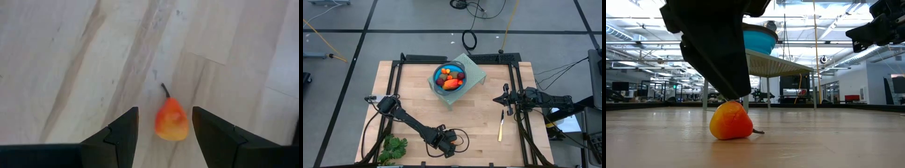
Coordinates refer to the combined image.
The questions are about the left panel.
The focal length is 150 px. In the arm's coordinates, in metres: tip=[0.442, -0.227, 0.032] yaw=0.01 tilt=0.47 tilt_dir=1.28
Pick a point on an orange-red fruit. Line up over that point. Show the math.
Orange-red fruit: at (171, 120)
Going straight down, the gripper lands at: (160, 110)
Gap right in the image ≈ 0.008 m
Gap up in the image ≈ -0.008 m
Image right, in the arm's axes = (cos(yaw), sin(yaw)) = (cos(0.01), sin(0.01)) = (1.000, 0.010)
Image up, in the arm's axes = (-sin(yaw), cos(yaw)) = (-0.010, 1.000)
Move = gap right * image right + gap up * image up = 0.008 * (1.000, 0.010) + (-0.008) * (-0.010, 1.000) = (0.008, -0.008) m
Goal = tip + move = (0.442, -0.227) + (0.008, -0.008) = (0.450, -0.235) m
Distance to move = sqrt(0.008^2 + (-0.008)^2) = 0.011 m
Lined up before the move (within 0.02 m)? 0.011 < 0.02, so yes
